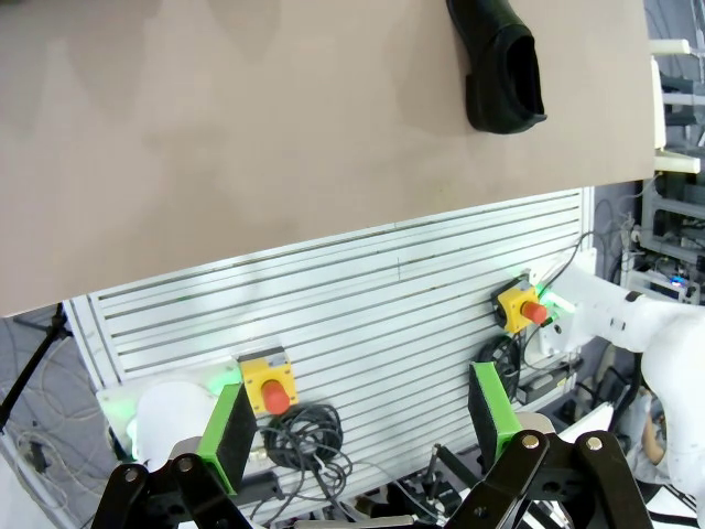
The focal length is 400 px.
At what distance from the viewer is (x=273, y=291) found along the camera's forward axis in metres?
0.59

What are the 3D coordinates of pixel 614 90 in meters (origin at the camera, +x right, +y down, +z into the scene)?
(0.476, -0.332, 0.581)

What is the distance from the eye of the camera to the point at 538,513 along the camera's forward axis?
2.228ft

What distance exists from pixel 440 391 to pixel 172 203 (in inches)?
24.90

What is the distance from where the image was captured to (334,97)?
409 mm

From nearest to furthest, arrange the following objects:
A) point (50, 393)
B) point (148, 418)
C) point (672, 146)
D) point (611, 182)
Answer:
point (148, 418), point (611, 182), point (50, 393), point (672, 146)

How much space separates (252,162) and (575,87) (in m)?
0.52

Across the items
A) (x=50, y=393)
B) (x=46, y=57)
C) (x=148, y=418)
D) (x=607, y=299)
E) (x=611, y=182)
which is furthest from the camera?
(x=50, y=393)

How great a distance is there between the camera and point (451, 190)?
19.68 inches

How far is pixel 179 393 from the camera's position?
1.763ft

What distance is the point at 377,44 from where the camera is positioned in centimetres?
40.8

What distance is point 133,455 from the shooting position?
0.48m

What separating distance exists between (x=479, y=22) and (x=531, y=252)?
20.10 inches

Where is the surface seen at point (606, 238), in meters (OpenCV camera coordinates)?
(1.457, -0.187, 2.030)

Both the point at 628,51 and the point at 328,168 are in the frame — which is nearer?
the point at 328,168

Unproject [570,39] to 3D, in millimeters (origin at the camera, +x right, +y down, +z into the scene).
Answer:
(347, -377, 511)

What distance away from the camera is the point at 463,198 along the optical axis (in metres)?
0.51

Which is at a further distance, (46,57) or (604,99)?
(604,99)

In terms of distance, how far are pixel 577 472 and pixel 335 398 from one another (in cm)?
63.9

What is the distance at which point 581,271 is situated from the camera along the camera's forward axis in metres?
0.78

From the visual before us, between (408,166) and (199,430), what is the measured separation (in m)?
0.43

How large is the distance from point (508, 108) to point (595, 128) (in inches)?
12.09

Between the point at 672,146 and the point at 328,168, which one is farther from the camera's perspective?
the point at 672,146
